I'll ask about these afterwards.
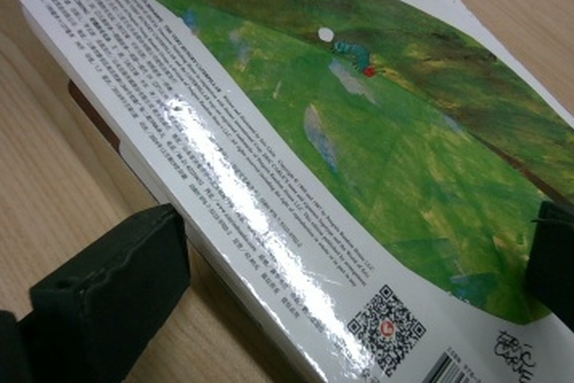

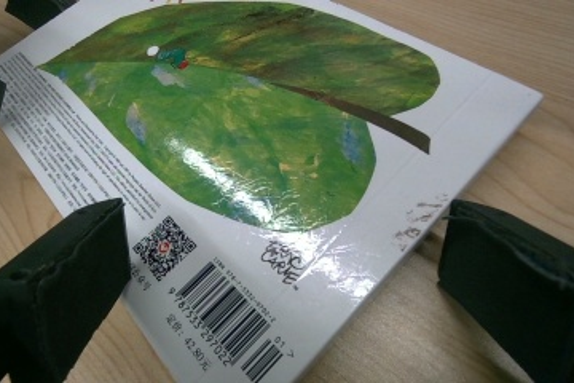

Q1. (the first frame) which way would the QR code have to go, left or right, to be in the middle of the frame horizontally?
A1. left

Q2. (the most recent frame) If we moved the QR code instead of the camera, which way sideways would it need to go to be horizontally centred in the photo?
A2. right

